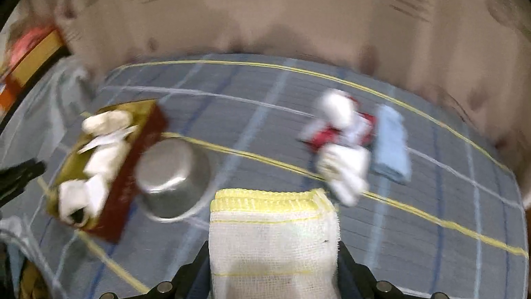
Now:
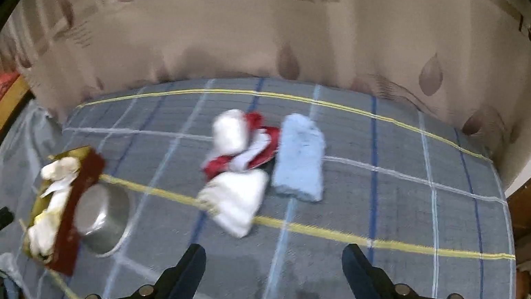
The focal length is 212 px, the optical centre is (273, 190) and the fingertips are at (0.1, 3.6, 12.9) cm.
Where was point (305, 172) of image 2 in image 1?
[398, 155]
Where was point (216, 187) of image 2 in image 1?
[335, 155]
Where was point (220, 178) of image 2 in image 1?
[333, 149]
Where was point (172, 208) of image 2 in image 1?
[270, 174]
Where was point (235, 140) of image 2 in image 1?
[346, 117]
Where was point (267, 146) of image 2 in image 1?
[367, 128]
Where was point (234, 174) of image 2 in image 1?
[345, 147]
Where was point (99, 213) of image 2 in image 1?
[177, 169]
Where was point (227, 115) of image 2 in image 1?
[337, 94]
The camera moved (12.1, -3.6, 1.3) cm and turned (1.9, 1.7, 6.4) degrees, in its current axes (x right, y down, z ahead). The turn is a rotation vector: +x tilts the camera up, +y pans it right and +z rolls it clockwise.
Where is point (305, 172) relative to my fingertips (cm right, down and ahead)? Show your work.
Same point in image 1: (398, 155)
Lens distortion: too large to triangulate
Depth: about 24.7 cm
Right of the camera = (x - centre x) * depth / focal length = (305 - 273) * 24.7 / 212 = 3.7 cm
Down from the camera = (y - centre y) * depth / focal length = (172 - 190) * 24.7 / 212 = -2.1 cm
Offset = (right, down, depth) - fingertips = (3.7, -2.1, 24.7) - (0.1, 3.6, 12.9) = (3.6, -5.7, 11.8) cm
Between the fingers? no
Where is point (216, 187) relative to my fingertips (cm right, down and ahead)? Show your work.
Same point in image 1: (335, 155)
Lens distortion: small
Corrected for the turn = (335, 155) rotated by (-1.9, -1.7, -6.4) degrees = (324, 156)
Shift in x = 324 - 216 = 108 px
Pixels from centre = 324 - 273 = 51 px
Depth = (focal length * move right - pixels from centre * move ahead) / shift = (212 * 12.1 - 51 * 1.3) / 108 = (2565.2 - 66.3) / 108 = 2498.9 / 108 = 23.1 cm
Right of the camera: about -6.5 cm
Down from the camera: about -0.4 cm
Offset = (right, down, depth) - fingertips = (-6.5, -0.4, 23.1) - (0.1, 3.6, 12.9) = (-6.6, -4.0, 10.2) cm
Between the fingers? no
